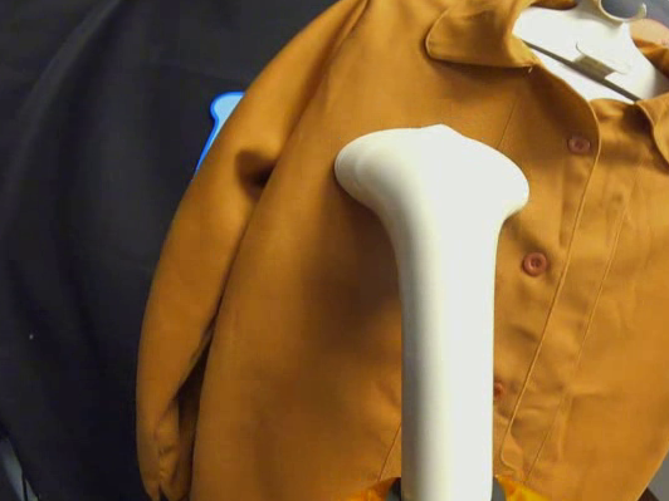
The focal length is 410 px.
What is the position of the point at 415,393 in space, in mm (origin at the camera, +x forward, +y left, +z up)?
(116, -23, -50)

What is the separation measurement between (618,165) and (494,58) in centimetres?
11.5

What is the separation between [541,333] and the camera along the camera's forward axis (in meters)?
0.220

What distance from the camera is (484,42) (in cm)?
22.1

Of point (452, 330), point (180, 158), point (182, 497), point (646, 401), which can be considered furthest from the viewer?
point (180, 158)

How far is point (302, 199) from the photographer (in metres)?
0.240

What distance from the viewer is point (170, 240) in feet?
0.811

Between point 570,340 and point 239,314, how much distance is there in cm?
20.4

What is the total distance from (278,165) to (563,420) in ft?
0.858

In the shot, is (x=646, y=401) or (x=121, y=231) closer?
(x=646, y=401)

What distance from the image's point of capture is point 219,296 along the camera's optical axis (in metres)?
0.248

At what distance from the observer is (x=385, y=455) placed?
22.8cm

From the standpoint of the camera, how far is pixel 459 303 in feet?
0.403

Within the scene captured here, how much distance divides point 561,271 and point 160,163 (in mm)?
627

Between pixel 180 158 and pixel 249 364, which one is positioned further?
pixel 180 158

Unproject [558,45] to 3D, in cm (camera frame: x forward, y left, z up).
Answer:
(24.6, -15.2, 19.0)

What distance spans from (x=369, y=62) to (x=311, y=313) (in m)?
0.184

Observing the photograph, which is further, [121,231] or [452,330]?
[121,231]

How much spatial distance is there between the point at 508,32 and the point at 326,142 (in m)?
0.140

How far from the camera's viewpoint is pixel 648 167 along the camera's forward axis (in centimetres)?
21.8

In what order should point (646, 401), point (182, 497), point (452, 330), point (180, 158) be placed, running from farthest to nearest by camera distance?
point (180, 158)
point (182, 497)
point (646, 401)
point (452, 330)

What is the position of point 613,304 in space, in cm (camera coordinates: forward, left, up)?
(21.7, -17.5, -3.6)

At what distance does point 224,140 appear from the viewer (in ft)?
0.809
